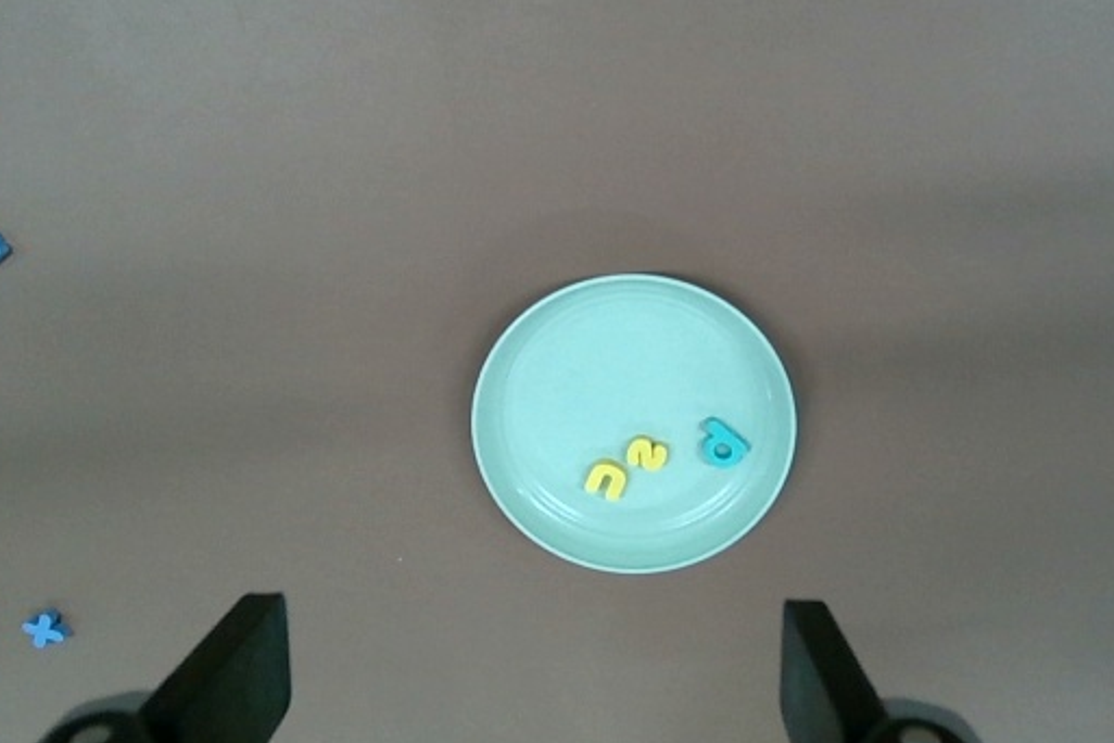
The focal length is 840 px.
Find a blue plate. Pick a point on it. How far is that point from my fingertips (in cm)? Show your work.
Where the fingertips would meet: pixel (542, 618), depth ~ 16.4 cm
Blue plate: pixel (615, 361), depth ~ 52.4 cm
Forward = object depth - fingertip depth = 52.4 - 16.4 = 36.0 cm
Right of the fingertips ~ 2.2 cm
Down from the fingertips ~ -2.9 cm
Total distance = sqrt(forward**2 + right**2 + down**2) = sqrt(36.0**2 + 2.2**2 + (-2.9)**2) = 36.2 cm
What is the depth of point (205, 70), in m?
0.491
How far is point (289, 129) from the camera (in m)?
0.498
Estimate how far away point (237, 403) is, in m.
0.550
